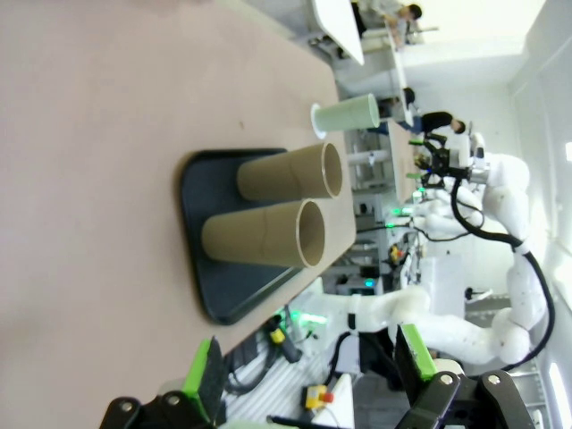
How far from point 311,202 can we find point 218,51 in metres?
0.319

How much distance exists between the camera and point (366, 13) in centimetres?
290.3

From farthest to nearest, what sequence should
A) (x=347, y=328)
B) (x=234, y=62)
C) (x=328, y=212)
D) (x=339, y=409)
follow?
(x=339, y=409)
(x=347, y=328)
(x=328, y=212)
(x=234, y=62)

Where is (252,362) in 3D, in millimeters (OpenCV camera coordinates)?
(-89, 365, 778)

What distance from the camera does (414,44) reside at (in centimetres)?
320.8

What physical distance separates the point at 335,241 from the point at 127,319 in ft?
2.151

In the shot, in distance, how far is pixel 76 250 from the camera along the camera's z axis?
28.4cm

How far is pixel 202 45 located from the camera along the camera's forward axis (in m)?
0.464

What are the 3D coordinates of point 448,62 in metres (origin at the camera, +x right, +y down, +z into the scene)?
(1.847, -1.809, 3.128)

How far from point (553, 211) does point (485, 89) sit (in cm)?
198.9

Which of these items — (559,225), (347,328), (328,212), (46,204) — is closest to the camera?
(46,204)

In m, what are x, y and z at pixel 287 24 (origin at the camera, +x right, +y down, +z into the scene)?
(0.000, -2.011, 2.956)

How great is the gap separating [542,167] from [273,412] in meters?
4.439

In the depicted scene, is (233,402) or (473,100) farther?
(473,100)

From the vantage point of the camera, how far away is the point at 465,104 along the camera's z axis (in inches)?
160.18

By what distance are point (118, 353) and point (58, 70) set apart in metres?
0.320

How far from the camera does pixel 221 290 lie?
481 millimetres

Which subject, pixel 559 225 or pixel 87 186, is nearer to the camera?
pixel 87 186

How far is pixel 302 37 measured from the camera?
3.183 m

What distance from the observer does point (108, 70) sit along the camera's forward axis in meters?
0.318

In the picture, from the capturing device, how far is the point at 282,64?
0.704 m

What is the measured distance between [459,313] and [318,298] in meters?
1.620

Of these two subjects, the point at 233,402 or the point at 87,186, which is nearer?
the point at 87,186
